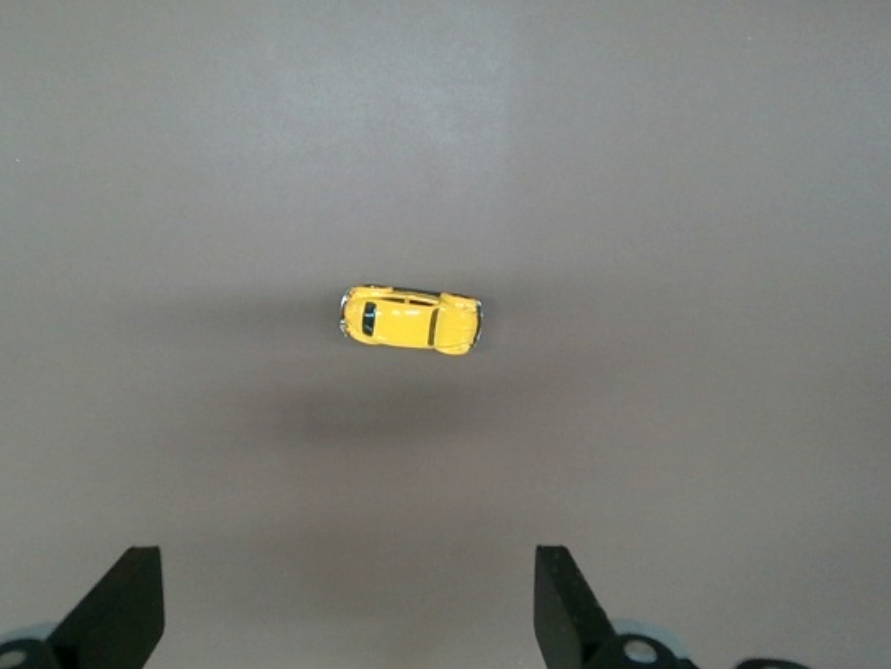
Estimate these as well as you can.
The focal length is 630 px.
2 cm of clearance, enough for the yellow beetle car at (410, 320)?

No.

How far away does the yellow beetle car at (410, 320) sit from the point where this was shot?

48.6 cm.

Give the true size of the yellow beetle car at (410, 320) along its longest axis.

Roughly 11.2 cm.

